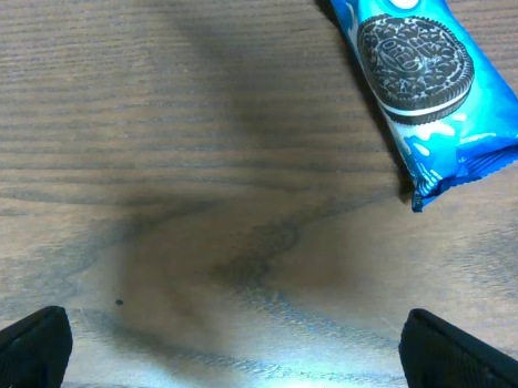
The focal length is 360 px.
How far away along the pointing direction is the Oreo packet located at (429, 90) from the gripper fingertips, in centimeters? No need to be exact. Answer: 6 centimeters
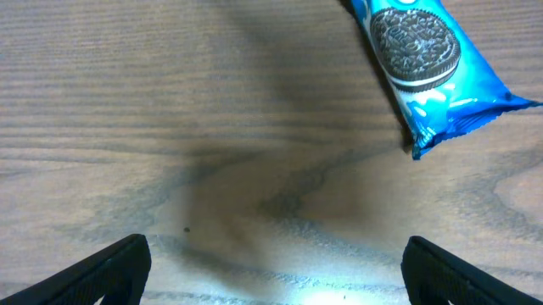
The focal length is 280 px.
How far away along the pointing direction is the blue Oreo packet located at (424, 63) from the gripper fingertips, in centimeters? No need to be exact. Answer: 6 centimeters
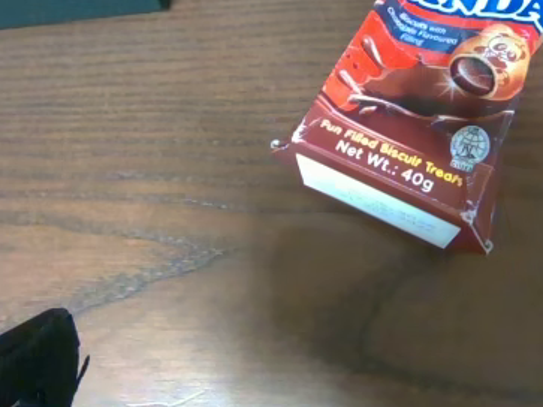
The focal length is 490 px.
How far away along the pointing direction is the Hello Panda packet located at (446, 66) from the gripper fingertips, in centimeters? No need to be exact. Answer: 7 centimeters
